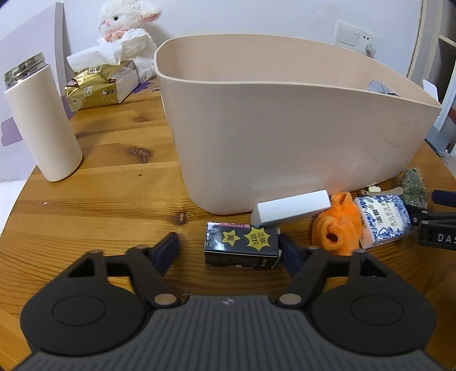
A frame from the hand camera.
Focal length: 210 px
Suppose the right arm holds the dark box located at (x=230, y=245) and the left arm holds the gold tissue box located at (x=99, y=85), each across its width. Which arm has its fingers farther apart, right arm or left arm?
left arm
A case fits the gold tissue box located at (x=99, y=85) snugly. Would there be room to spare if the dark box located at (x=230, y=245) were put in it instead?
yes
